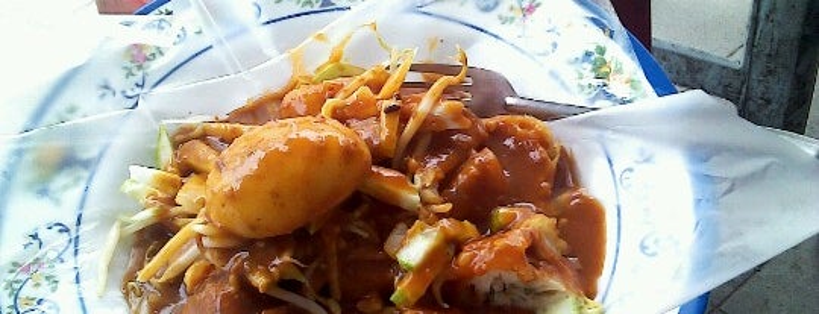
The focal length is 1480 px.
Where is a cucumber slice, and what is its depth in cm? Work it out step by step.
Location: (335, 72)
Edge pixels: (313, 78), (363, 69)
Span in the image = √((363 - 313)² + (78 - 69)²) = 51 px
True span ≈ 2.0 cm
Distance = focal length × true span / span in the image = 1480 × 2.0 / 51 = 58.0 cm
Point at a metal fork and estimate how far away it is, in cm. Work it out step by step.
Location: (493, 94)
Edge pixels: (410, 70), (596, 108)
Span in the image = √((596 - 410)² + (108 - 70)²) = 190 px
True span ≈ 7.5 cm
Distance = focal length × true span / span in the image = 1480 × 7.5 / 190 = 58.4 cm
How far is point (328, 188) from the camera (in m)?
0.511
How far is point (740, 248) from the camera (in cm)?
49.0
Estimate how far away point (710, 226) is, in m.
0.502
